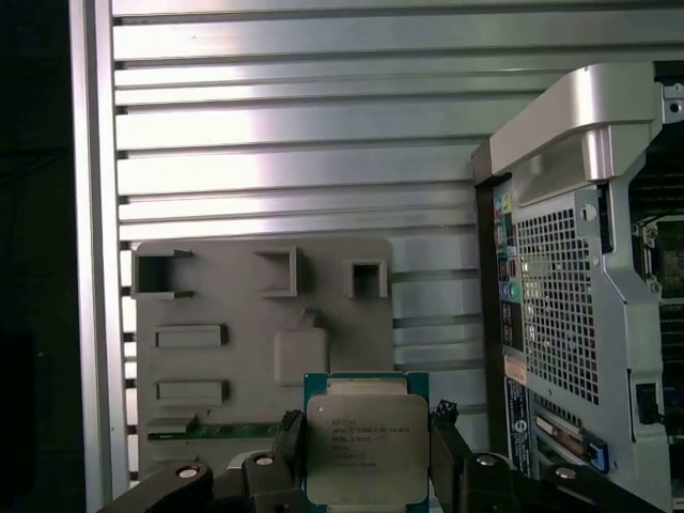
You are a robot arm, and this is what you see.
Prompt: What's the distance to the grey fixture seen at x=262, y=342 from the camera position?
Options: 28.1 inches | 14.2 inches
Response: 14.2 inches

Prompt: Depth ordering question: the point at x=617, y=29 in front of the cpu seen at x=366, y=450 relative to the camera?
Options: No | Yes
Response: No

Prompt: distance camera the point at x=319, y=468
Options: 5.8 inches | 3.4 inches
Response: 5.8 inches

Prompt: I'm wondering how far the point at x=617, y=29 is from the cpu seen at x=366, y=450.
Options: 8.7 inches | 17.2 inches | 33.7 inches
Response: 17.2 inches

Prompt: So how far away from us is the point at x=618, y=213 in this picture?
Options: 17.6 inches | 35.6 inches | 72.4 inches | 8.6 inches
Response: 8.6 inches

